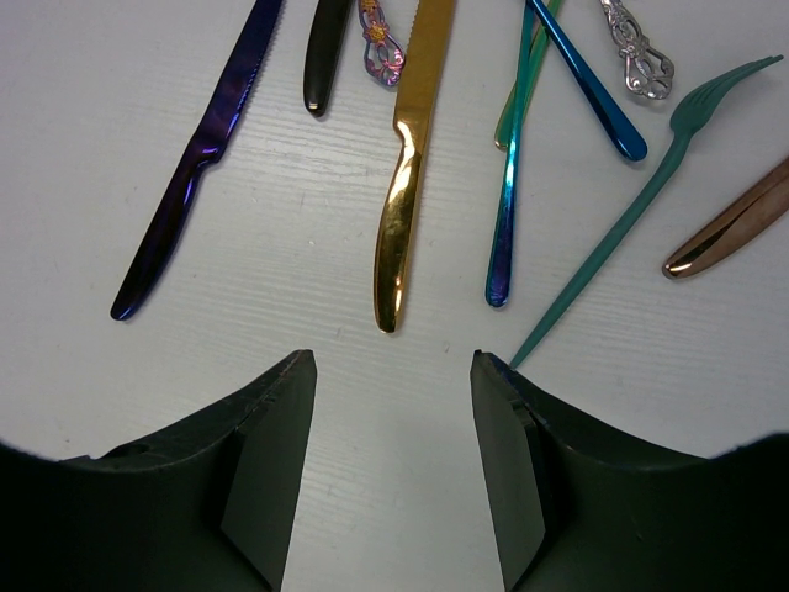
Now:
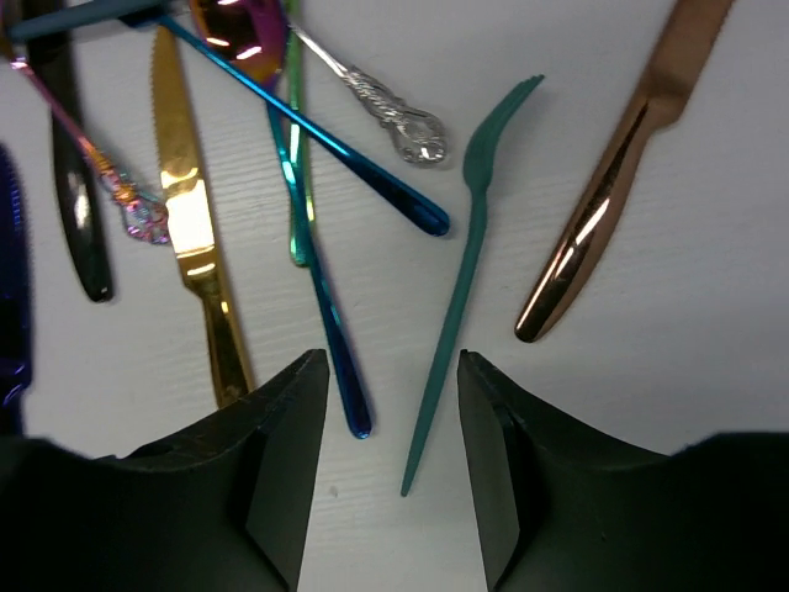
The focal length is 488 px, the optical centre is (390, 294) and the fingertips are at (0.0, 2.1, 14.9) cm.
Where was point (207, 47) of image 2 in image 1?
out of view
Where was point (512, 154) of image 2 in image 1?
[718, 120]
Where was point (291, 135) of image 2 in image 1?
[537, 34]
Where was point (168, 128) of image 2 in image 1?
out of view
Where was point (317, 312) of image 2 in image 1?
[496, 190]
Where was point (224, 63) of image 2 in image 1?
out of view
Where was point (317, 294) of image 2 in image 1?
[504, 173]
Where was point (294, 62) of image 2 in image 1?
out of view
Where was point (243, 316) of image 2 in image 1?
[431, 167]
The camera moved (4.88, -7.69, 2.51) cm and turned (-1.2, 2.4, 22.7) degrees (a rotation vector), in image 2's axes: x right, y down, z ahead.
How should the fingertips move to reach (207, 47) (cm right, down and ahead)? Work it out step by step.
Match in image 1: out of view, so can't triangulate
Estimated depth ~ 19.8 cm
Right of the camera = (x - centre x) * depth / focal length = (207 - 390) * 19.8 / 488 = -7.4 cm
Down from the camera = (y - centre y) * depth / focal length = (47 - 294) * 19.8 / 488 = -10.0 cm
Offset = (right, down, depth) - fingertips = (-7.4, -10.0, 19.8) - (0.0, 2.1, 14.9) = (-7.4, -12.1, 4.9) cm
If I closed now, would that point be between the fingertips? no
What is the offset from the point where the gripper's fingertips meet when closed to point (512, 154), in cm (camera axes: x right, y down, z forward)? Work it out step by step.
Match in image 1: (718, 120)
Lens distortion: small
Without the rotation = (718, 120) rotated by (1.2, -2.4, -22.7) degrees = (601, 5)
Parallax in y = 5 - 154 = -149 px
Pixels from centre = 5 - 294 = -289 px
Depth = (focal length * move down - pixels from centre * move ahead) / parallax = (488 * (-7.69) - (-289) * 2.51) / (-149) = (-3752.72 - (-725.39)) / (-149) = -3027.33 / (-149) = 20.3 cm
Right of the camera = (x - centre x) * depth / focal length = (512 - 390) * 20.3 / 488 = 5.1 cm
Down from the camera = (y - centre y) * depth / focal length = (154 - 294) * 20.3 / 488 = -5.8 cm
Offset = (right, down, depth) - fingertips = (5.1, -5.8, 20.3) - (0.0, 2.1, 14.9) = (5.1, -7.9, 5.4) cm
If I closed now, would that point be between the fingertips? no
